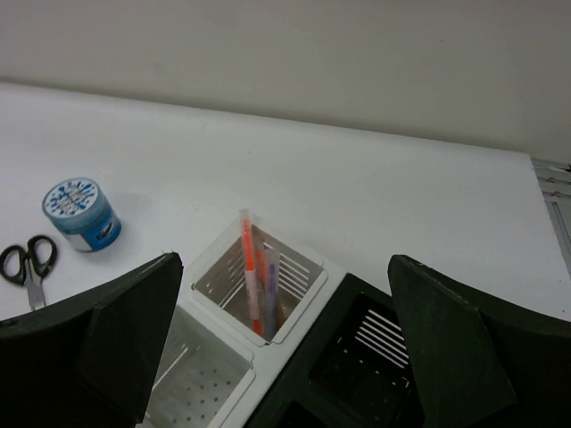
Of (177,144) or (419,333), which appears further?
(177,144)

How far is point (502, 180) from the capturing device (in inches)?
20.47

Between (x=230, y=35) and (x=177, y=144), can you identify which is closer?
(x=230, y=35)

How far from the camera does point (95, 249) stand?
0.435m

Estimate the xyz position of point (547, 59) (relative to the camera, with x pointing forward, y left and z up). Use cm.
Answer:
(45.6, -34.7, 20.1)

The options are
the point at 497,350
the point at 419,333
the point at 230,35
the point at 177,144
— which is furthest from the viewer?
the point at 177,144

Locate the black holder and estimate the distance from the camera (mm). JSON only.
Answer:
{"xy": [357, 357], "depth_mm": 344}

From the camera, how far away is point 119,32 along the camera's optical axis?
1.785 ft

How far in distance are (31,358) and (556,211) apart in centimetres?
61.8

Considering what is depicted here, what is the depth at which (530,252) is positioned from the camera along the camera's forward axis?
0.444 metres

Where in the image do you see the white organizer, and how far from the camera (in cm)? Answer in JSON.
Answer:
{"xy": [201, 366], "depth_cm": 33.5}

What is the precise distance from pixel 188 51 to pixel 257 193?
0.843 feet

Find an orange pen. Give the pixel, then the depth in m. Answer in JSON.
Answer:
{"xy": [247, 276], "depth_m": 0.304}

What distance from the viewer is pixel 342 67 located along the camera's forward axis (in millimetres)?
520

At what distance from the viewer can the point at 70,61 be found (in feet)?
1.984

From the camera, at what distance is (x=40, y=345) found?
6.7cm

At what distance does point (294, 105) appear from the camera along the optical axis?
23.14 inches

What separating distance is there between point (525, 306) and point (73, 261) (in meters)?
0.540

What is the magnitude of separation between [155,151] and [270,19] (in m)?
0.260

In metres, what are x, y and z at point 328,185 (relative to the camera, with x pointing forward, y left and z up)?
(0.511, -0.067, 0.040)
